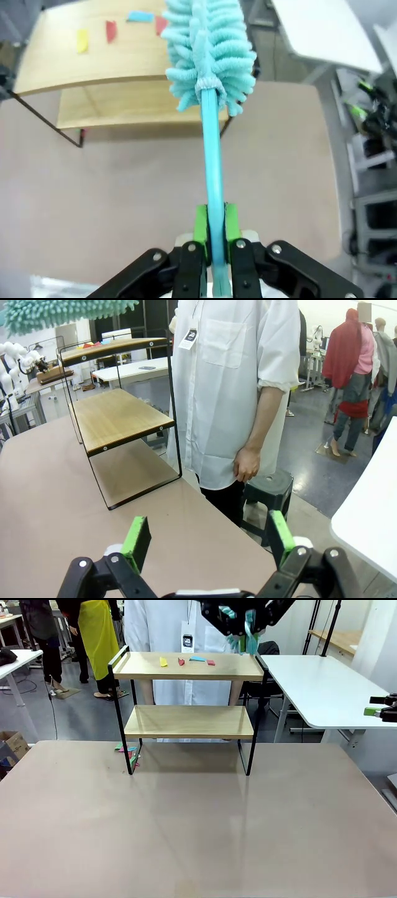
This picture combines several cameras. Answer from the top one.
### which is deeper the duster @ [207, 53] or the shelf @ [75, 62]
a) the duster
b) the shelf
b) the shelf

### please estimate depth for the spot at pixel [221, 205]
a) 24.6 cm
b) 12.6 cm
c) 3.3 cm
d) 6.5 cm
b) 12.6 cm

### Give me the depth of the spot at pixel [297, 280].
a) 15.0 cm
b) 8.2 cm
b) 8.2 cm

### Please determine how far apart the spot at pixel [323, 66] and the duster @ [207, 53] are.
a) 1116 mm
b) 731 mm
a) 1116 mm

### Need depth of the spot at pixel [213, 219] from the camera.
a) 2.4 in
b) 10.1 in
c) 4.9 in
c) 4.9 in

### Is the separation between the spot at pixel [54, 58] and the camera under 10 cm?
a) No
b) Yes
a) No

